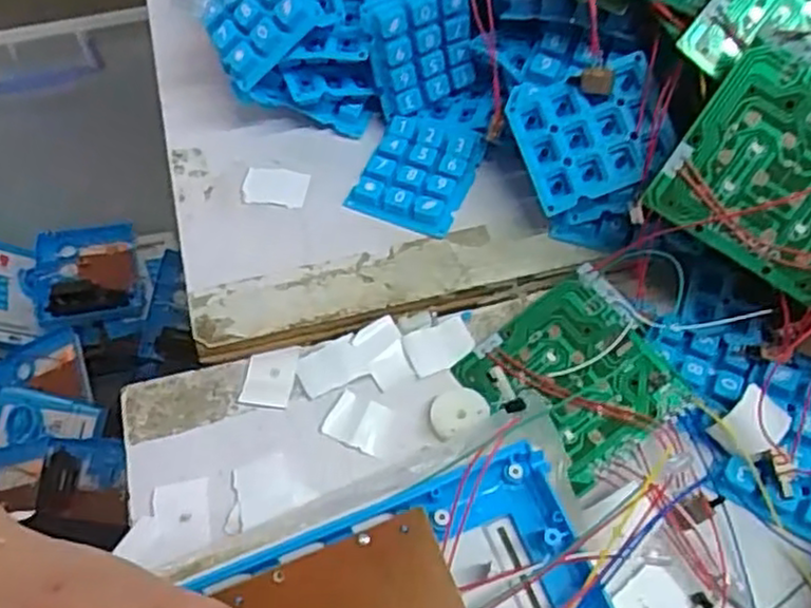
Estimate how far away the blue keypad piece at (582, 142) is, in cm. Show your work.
Endpoints: (522, 83), (572, 208)
True size ~ 5.6 cm
Size in the image = sqrt((572 - 522)**2 + (208 - 83)**2) = 135 px
Focal length ~ 760 px
Distance = focal length * true size / size in the image = 760 * 5.6 / 135 = 31.5 cm
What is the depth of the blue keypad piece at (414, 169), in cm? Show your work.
Endpoints: (448, 120), (396, 225)
True size ~ 5.4 cm
Size in the image = sqrt((448 - 396)**2 + (225 - 120)**2) = 117 px
Distance = focal length * true size / size in the image = 760 * 5.4 / 117 = 35.1 cm
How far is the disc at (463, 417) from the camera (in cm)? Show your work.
Endpoints: (429, 424), (484, 398)
True size ~ 2.4 cm
Size in the image = sqrt((484 - 429)**2 + (424 - 398)**2) = 61 px
Distance = focal length * true size / size in the image = 760 * 2.4 / 61 = 29.9 cm
